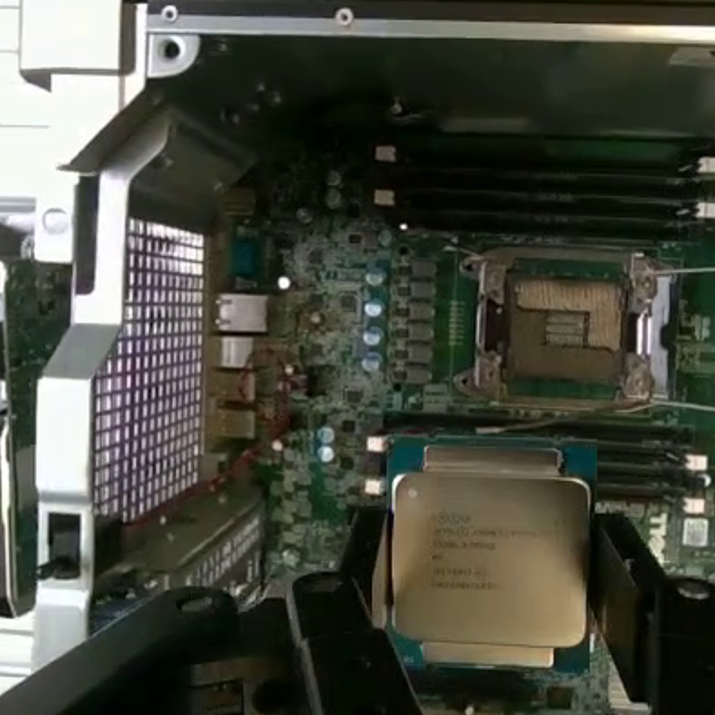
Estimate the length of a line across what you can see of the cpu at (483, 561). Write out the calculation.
True size ≈ 4.3 cm
Endpoints: (480, 665), (488, 439)
Apparent size = sqrt((488 - 480)^2 + (665 - 439)^2) = 226 px
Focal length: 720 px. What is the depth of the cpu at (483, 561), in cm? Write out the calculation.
Distance from the camera = focal length * true size / apparent size = 720 * 4.3 / 226 = 13.7 cm
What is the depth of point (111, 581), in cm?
22.4
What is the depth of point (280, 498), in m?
0.360
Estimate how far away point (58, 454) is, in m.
0.207
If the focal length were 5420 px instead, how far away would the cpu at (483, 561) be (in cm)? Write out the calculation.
Distance from the camera = focal length * true size / apparent size = 5420 * 4.3 / 226 = 103.1 cm
